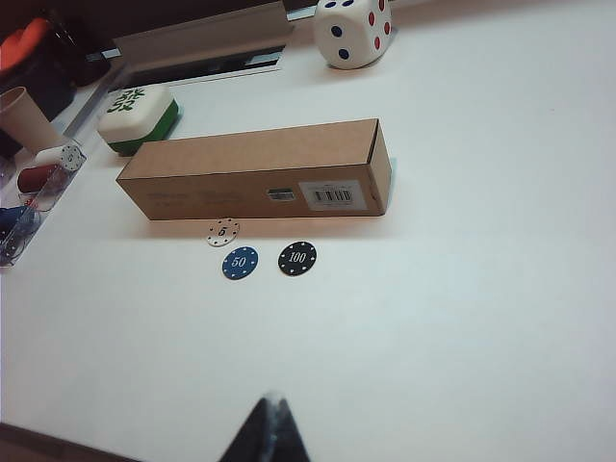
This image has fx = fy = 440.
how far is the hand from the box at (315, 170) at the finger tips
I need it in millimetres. 316mm
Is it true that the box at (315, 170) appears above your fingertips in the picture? yes
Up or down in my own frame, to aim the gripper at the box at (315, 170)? down
